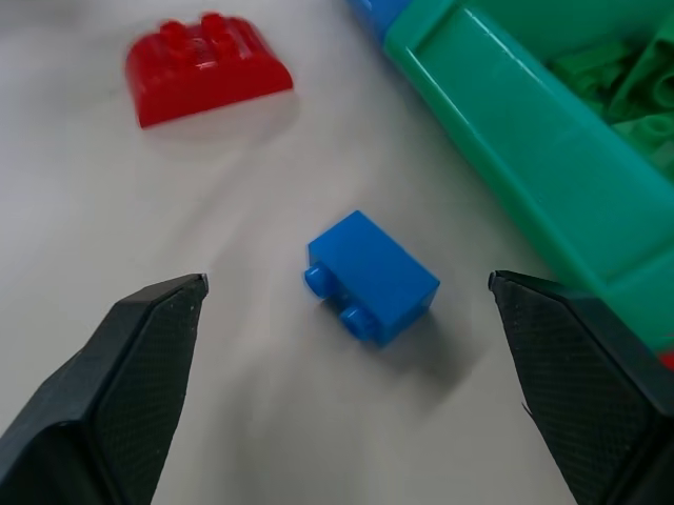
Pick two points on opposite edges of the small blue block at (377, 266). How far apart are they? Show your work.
True size ≈ 2.5 cm
Opposite edges: (337, 307), (399, 245)
Size in the image = √((399 − 337)² + (307 − 245)²) = 88 px
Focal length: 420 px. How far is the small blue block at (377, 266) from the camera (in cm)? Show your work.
Distance from the camera = focal length × true size ÷ size in the image = 420 × 2.5 ÷ 88 = 11.9 cm
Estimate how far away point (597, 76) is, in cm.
15.7
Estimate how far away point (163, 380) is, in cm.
7.5
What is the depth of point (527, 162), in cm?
10.5
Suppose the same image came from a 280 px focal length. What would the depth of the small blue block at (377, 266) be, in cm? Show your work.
Distance from the camera = focal length × true size ÷ size in the image = 280 × 2.5 ÷ 88 = 8.0 cm
